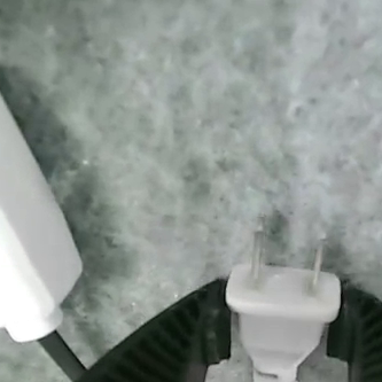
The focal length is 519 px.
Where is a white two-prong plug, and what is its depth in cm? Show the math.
Position in the image: (282, 297)
Edge pixels: (226, 298), (317, 345)
Size in pixels = √((317 − 226)² + (345 − 298)²) = 102 px
Actual size ≈ 2.3 cm
Distance = focal length × actual size / size in pixels = 519 × 2.3 / 102 = 11.7 cm
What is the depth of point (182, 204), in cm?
11.6
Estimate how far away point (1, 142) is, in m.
0.102
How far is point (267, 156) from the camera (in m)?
0.110
